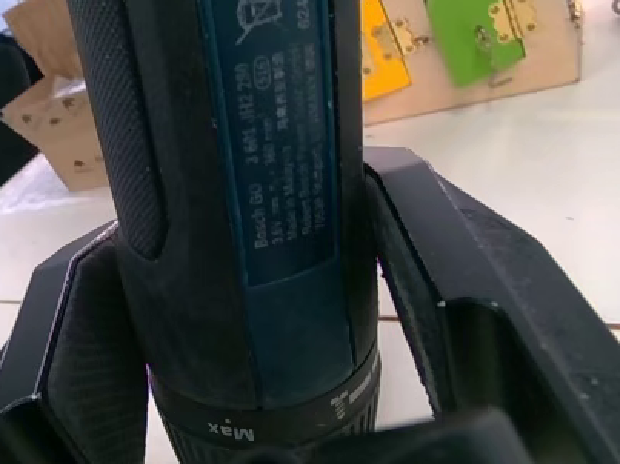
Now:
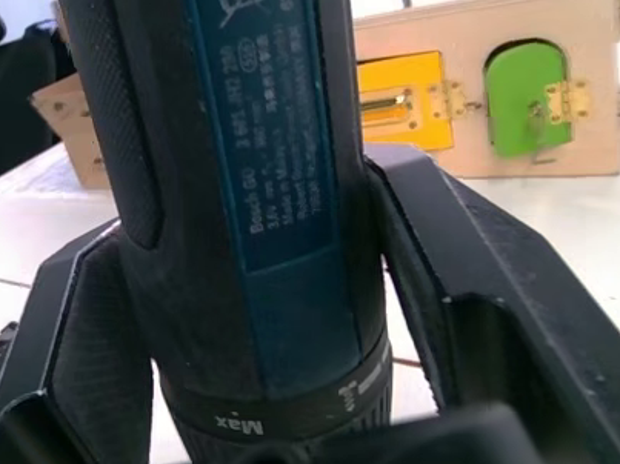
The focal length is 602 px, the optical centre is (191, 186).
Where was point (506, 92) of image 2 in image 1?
[451, 21]
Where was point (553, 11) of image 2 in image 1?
out of view
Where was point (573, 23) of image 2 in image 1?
out of view
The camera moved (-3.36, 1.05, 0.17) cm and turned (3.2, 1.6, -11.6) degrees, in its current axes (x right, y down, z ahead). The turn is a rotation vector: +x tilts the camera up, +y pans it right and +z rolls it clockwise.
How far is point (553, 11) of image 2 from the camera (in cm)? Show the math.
Match in image 1: out of view, so can't triangulate
Depth ≈ 34.4 cm
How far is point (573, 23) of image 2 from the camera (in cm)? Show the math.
Match in image 1: out of view, so can't triangulate
Depth ≈ 34.5 cm
